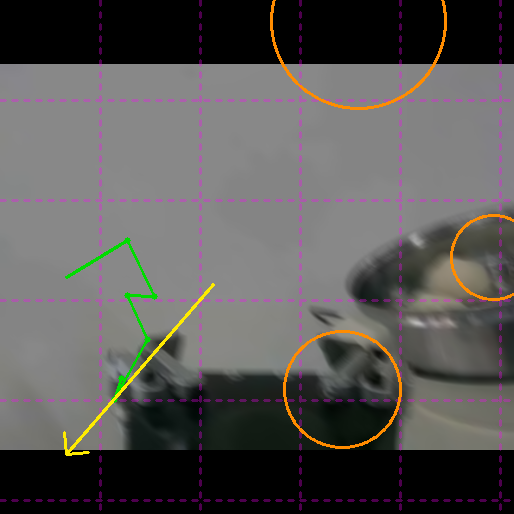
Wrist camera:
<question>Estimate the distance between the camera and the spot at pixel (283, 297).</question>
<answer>67.5 cm</answer>
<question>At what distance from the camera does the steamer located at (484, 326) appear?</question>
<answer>31.3 cm</answer>
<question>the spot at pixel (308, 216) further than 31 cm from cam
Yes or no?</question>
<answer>Yes</answer>
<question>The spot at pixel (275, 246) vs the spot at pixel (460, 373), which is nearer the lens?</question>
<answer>The spot at pixel (460, 373)</answer>
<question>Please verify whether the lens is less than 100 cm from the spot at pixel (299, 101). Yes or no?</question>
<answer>Yes</answer>
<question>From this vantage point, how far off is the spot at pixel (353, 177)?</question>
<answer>66.7 cm</answer>
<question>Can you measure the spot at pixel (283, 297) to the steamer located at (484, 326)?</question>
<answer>39.2 cm</answer>
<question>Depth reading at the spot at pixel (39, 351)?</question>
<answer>61.6 cm</answer>
